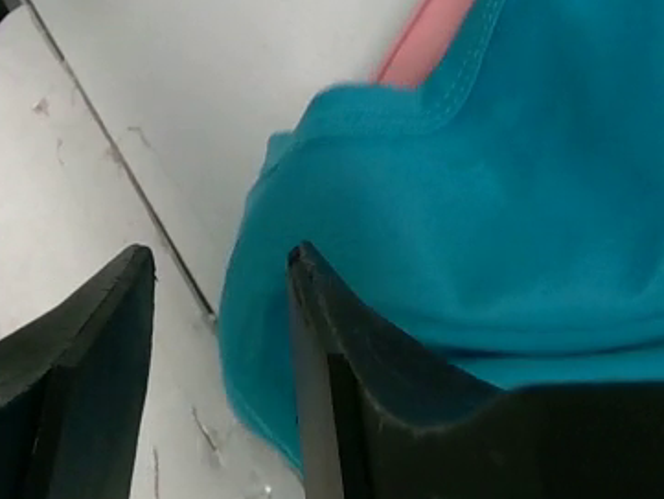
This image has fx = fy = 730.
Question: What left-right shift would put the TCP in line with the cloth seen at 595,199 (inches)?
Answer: Right 3.8 inches

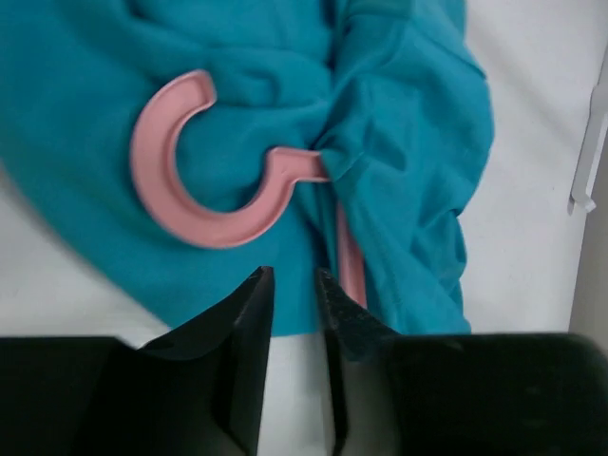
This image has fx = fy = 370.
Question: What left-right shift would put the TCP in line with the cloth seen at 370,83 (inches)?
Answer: Right 1.7 inches

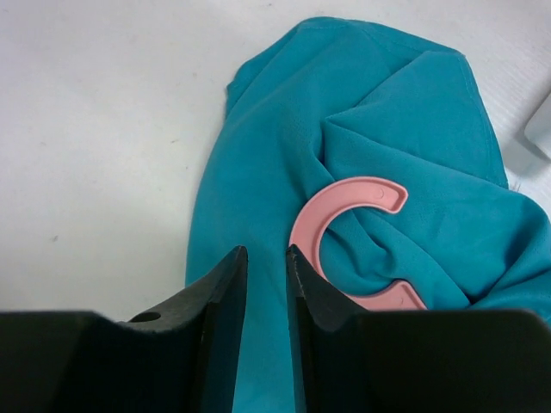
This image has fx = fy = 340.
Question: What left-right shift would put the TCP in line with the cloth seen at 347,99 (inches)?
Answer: Right 1.7 inches

